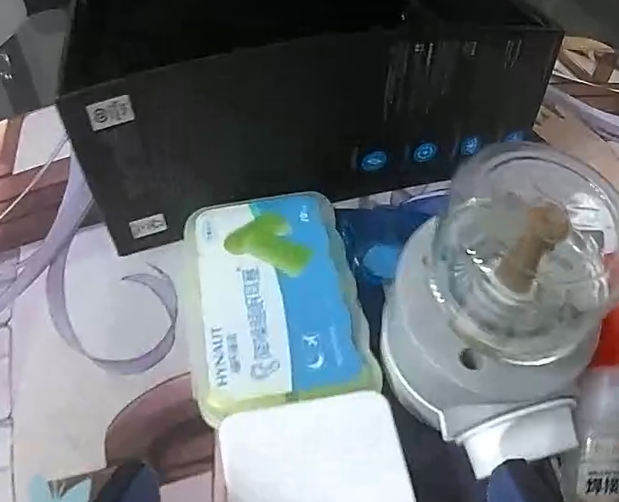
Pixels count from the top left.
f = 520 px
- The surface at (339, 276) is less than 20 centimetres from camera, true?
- Yes
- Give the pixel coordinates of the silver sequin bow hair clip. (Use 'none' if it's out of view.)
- none
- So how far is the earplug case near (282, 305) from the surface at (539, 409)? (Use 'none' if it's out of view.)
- 7.7 centimetres
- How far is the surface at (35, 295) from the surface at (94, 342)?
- 3.6 centimetres
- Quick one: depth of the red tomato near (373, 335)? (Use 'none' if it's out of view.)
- none
